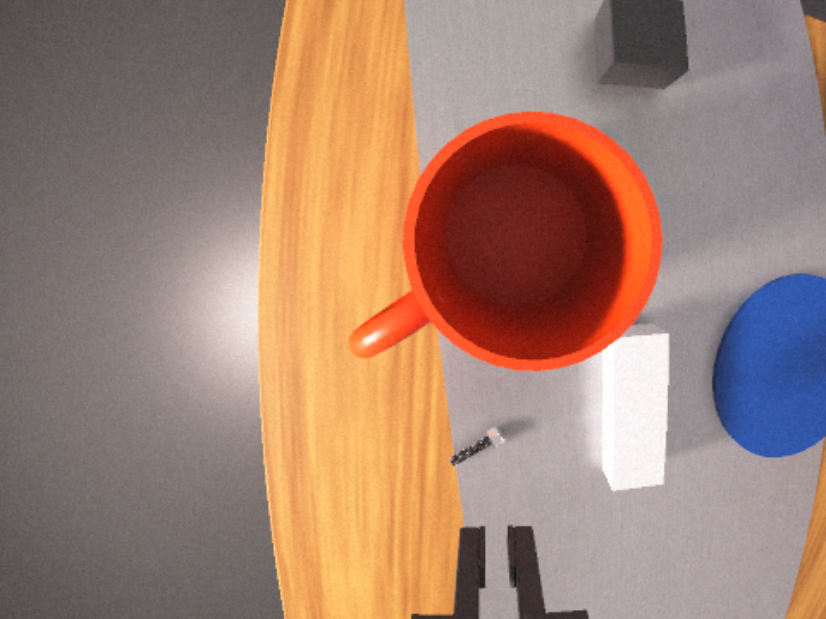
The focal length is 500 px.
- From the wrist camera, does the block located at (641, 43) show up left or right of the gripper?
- right
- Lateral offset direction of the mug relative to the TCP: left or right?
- right
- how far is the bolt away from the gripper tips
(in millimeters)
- 67 mm
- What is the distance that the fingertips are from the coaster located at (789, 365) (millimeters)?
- 171 mm
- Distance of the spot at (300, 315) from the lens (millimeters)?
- 229 mm
